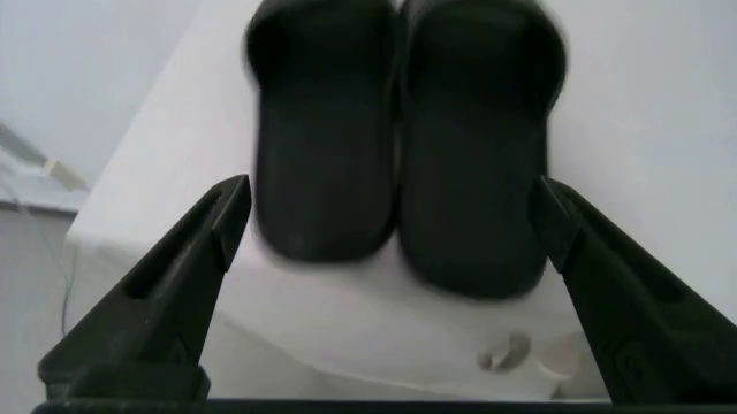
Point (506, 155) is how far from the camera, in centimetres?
23 cm.

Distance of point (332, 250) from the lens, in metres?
0.21 m.

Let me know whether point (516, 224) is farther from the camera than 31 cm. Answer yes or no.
No.

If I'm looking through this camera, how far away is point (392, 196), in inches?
9 in.

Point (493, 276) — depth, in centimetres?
20 cm.

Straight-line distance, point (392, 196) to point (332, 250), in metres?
0.05 m.

